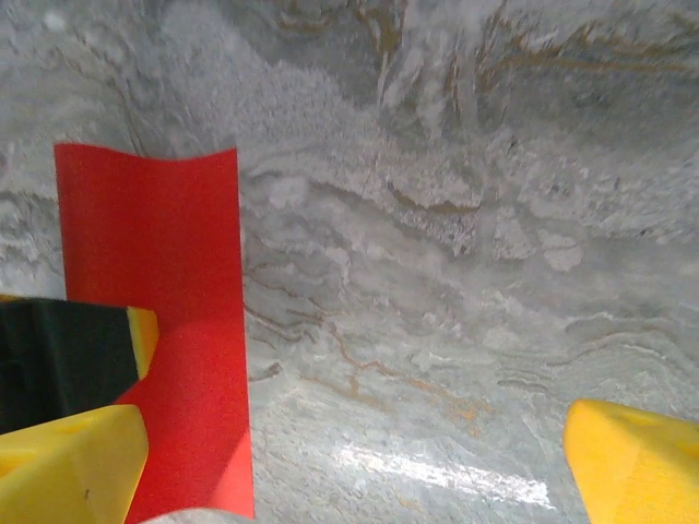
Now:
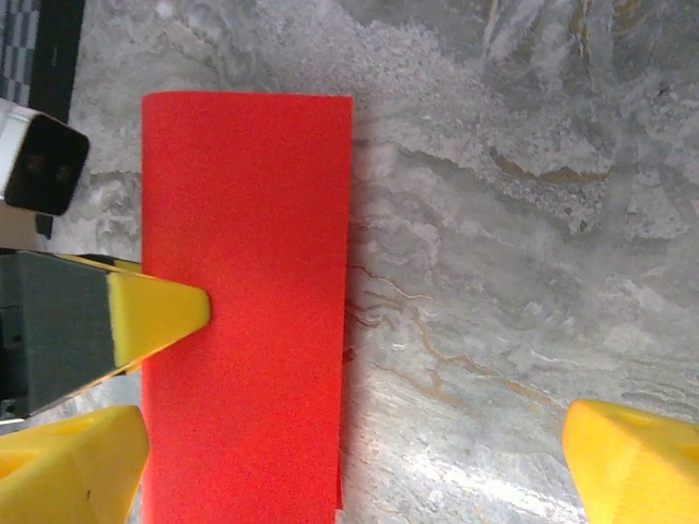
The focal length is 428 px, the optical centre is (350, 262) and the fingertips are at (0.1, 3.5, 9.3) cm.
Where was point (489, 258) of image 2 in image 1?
[392, 276]
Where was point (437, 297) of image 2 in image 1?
[350, 312]
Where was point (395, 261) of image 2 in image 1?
[312, 281]
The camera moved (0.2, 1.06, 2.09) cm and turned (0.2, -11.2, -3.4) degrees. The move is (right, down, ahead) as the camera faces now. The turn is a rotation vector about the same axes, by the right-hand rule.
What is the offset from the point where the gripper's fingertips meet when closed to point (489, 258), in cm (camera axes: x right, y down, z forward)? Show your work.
In image 1: (392, 276)
Lens distortion: small
With the camera's turn undone = (392, 276) rotated by (-0.2, 11.2, 3.4) degrees = (478, 283)
Parallax in y = 283 - 258 = 25 px
Pixels from centre = 283 - 262 = 21 px
Depth = (focal length * move down - pixels from centre * move ahead) / parallax = (428 * 1.06 - 21 * 2.09) / 25 = (453.68 - 43.89) / 25 = 409.79 / 25 = 16.4 cm
Right of the camera = (x - centre x) * depth / focal length = (489 - 350) * 16.4 / 428 = 5.3 cm
Down from the camera = (y - centre y) * depth / focal length = (258 - 262) * 16.4 / 428 = -0.2 cm
From the fingertips = (right, down, depth) - fingertips = (5.3, -0.2, 16.4) - (0.1, 3.5, 9.3) = (5.2, -3.7, 7.1) cm
Would the fingertips close on that exact spot? no
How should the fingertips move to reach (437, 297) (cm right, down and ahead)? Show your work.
In image 1: (350, 312)
Lens distortion: small
With the camera's turn undone = (350, 312) rotated by (-0.2, 11.2, 3.4) degrees = (432, 317)
Parallax in y = 317 - 297 = 20 px
Pixels from centre = 317 - 262 = 55 px
Depth = (focal length * move down - pixels from centre * move ahead) / parallax = (428 * 1.06 - 55 * 2.09) / 20 = (453.68 - 114.95) / 20 = 338.73 / 20 = 16.9 cm
Right of the camera = (x - centre x) * depth / focal length = (437 - 350) * 16.9 / 428 = 3.4 cm
Down from the camera = (y - centre y) * depth / focal length = (297 - 262) * 16.9 / 428 = 1.4 cm
From the fingertips = (right, down, depth) - fingertips = (3.4, 1.4, 16.9) - (0.1, 3.5, 9.3) = (3.3, -2.1, 7.6) cm
Would the fingertips close on that exact spot? no
